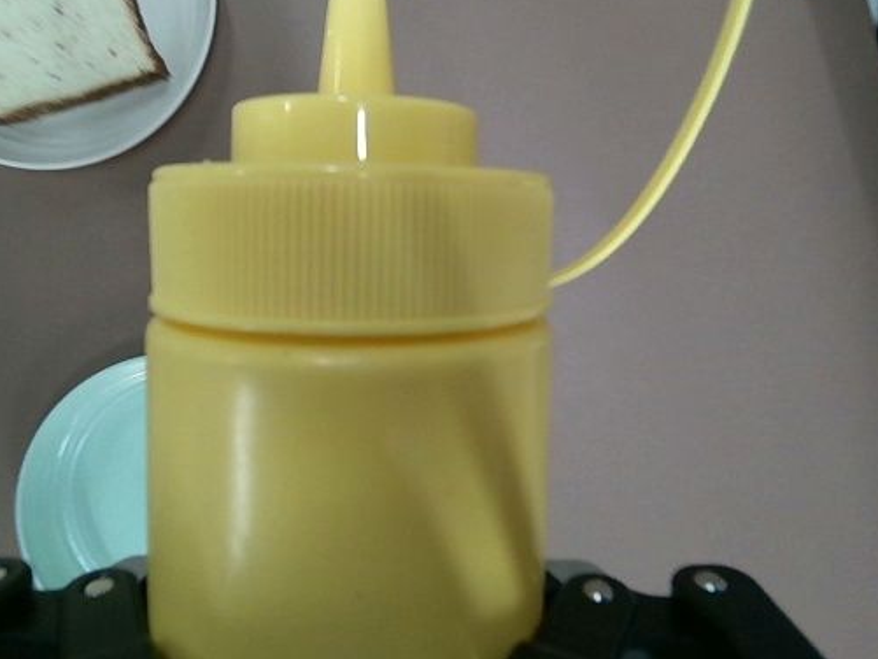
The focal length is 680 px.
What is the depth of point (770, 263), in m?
0.439
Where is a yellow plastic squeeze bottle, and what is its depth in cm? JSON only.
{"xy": [347, 428], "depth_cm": 7.1}
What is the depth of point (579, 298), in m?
0.434
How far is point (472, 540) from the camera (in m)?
0.079
